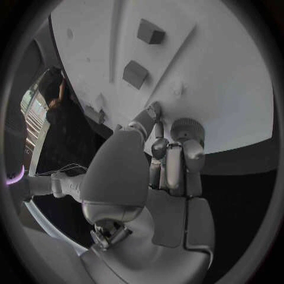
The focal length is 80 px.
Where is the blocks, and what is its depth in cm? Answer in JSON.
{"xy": [135, 74], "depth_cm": 6.7}
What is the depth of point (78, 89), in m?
0.164
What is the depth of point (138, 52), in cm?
6.2
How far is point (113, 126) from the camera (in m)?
0.282
